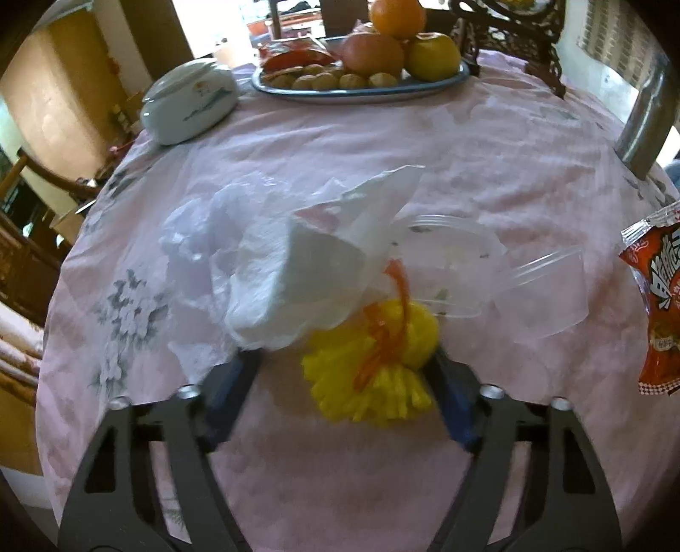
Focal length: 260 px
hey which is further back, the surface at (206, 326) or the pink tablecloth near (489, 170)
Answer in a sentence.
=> Of the surface at (206, 326) and the pink tablecloth near (489, 170), the more remote from the camera is the pink tablecloth near (489, 170).
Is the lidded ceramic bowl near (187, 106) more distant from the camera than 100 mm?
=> yes
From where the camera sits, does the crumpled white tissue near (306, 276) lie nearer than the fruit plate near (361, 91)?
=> yes
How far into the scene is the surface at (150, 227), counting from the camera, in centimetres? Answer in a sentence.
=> The surface at (150, 227) has a depth from the camera of 17.8 cm.
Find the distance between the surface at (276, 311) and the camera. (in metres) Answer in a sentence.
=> The z-distance from the camera to the surface at (276, 311) is 0.082 m.
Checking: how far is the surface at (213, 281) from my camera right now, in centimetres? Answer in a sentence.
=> Along the camera's viewing axis, the surface at (213, 281) is 12.3 cm out.
